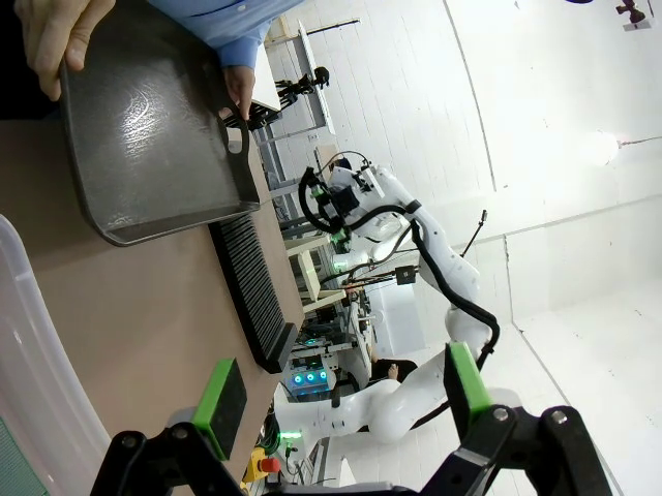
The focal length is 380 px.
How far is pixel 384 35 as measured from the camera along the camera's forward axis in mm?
3802

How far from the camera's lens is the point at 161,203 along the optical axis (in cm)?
39.8

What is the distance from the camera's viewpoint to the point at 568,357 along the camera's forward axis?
11.981ft

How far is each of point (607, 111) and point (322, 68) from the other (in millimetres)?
3641

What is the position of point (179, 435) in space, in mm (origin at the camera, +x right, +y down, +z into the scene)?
(-43, 52, 93)

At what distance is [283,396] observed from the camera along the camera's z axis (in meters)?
1.104

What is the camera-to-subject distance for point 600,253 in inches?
166.32

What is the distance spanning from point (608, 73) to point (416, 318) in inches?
160.09

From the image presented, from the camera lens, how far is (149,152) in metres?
0.384

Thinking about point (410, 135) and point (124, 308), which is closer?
point (124, 308)

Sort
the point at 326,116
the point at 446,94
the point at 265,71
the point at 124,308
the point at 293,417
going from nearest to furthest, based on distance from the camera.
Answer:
the point at 124,308, the point at 293,417, the point at 265,71, the point at 326,116, the point at 446,94

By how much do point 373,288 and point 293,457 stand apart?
6.800ft

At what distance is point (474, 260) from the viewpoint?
4477mm

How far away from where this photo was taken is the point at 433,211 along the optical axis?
14.235 ft

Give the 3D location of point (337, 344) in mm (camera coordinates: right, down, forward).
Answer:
(57, 737, 2978)

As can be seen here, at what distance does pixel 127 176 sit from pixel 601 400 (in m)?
4.152

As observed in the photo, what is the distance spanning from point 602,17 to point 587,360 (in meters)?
4.362

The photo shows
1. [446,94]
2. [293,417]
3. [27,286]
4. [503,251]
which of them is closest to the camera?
[27,286]

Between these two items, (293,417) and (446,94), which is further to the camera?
(446,94)

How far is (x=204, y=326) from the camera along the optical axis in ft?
1.882

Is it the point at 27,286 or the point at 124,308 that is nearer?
the point at 27,286

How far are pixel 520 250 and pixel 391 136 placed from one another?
217.1 centimetres

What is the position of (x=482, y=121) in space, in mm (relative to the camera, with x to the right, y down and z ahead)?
(1774, -1547, 3957)
